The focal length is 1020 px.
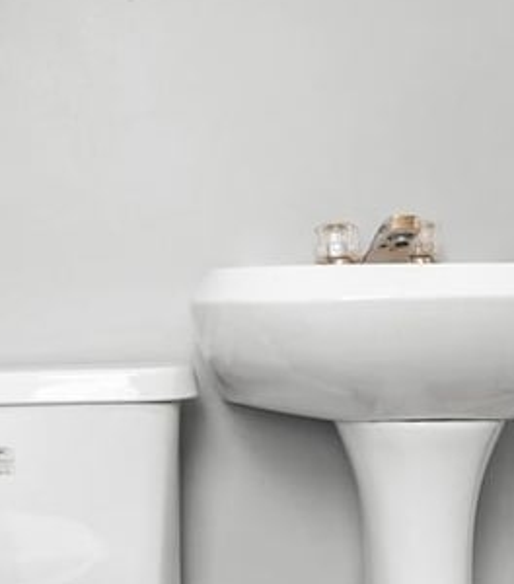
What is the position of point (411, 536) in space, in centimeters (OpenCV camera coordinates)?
(17, 26, 107)

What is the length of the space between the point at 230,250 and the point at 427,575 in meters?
0.52

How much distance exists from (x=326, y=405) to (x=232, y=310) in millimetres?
154

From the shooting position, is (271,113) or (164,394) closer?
(164,394)

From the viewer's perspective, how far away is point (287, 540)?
1358 millimetres

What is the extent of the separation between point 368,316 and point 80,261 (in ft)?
1.78

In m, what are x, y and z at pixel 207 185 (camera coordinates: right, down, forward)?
(-0.07, -0.14, 1.38)

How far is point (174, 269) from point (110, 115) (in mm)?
216

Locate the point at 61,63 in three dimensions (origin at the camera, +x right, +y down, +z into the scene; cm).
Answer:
(-26, -29, 138)

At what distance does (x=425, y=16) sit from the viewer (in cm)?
141

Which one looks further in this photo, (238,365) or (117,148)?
(117,148)

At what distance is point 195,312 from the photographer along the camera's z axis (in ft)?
3.62

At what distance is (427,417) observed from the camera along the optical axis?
106 centimetres

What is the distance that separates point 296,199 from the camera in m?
1.38

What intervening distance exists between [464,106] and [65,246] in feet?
1.82

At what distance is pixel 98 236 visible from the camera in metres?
1.37

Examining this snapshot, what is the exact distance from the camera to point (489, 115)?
55.3 inches

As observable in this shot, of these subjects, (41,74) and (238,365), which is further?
(41,74)

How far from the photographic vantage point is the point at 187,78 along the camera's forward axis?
1388mm

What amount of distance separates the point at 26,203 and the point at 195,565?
0.53 m

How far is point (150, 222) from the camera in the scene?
1371 mm
